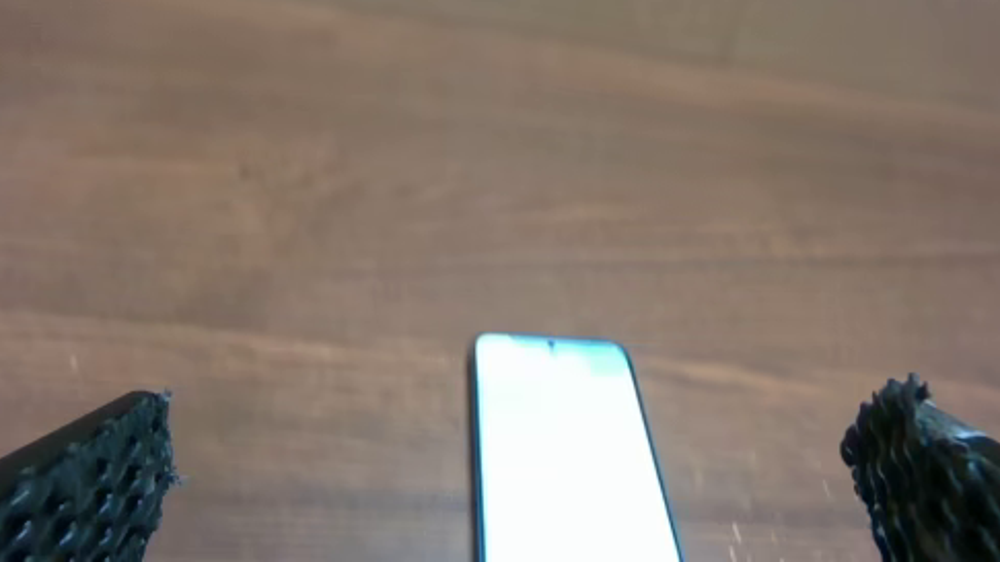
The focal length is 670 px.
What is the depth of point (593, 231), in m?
0.40
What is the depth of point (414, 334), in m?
0.31
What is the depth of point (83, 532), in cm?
7.3
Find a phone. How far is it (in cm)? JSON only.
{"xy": [570, 503], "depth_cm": 24.9}
